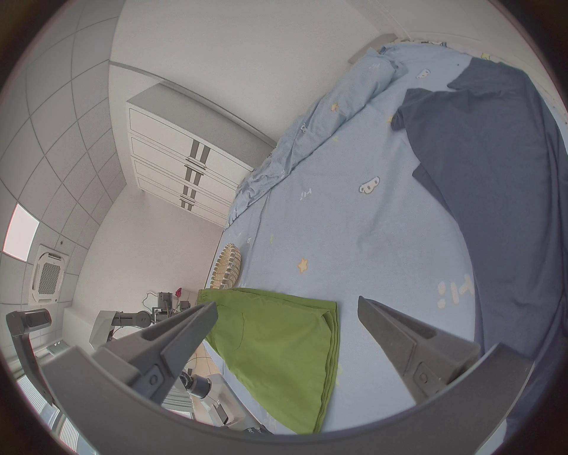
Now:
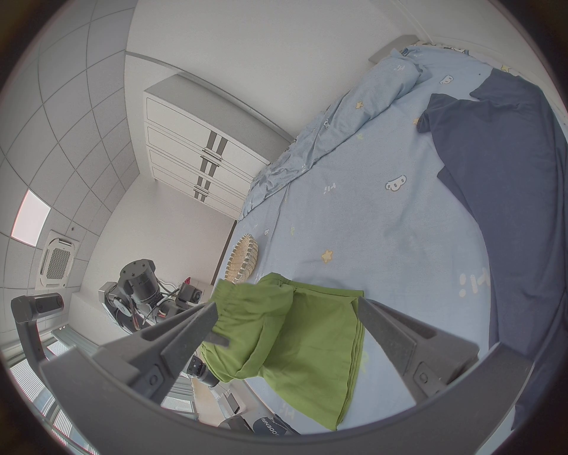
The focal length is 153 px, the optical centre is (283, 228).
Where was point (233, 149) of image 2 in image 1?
[217, 157]
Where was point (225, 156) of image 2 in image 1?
[209, 165]
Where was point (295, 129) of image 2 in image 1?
[278, 134]
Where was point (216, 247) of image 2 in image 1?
[206, 256]
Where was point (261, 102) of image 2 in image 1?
[243, 108]
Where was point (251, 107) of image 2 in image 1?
[233, 114]
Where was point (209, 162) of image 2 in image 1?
[193, 171]
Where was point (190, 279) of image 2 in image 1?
[181, 290]
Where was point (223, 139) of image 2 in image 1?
[205, 147]
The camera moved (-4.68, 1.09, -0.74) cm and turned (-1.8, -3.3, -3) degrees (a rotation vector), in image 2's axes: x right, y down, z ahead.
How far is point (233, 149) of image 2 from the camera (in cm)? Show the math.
In image 1: (217, 157)
Lens distortion: too large to triangulate
Estimated depth ≈ 138.3 cm
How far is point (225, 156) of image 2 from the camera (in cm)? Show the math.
In image 1: (209, 165)
Lens distortion: too large to triangulate
Estimated depth ≈ 148.8 cm
